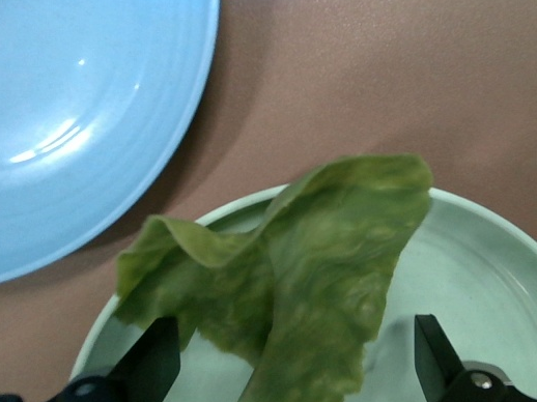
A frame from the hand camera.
Move the end effector until it points at the lettuce near (290,277) — how far in each direction, sideways and vertical?
Options: 0 centimeters to the left; 3 centimeters down | 0 centimeters to the left; 3 centimeters up
0 centimeters to the left; 3 centimeters up

